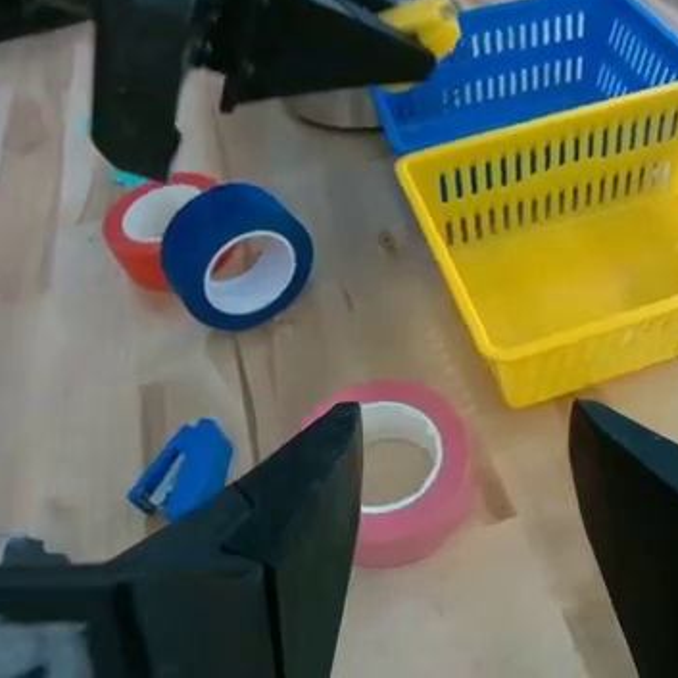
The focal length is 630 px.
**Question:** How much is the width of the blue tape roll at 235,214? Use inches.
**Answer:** 2.5 inches

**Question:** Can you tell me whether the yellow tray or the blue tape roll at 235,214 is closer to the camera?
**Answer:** the blue tape roll

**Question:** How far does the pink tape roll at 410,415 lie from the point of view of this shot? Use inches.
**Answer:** 9.0 inches

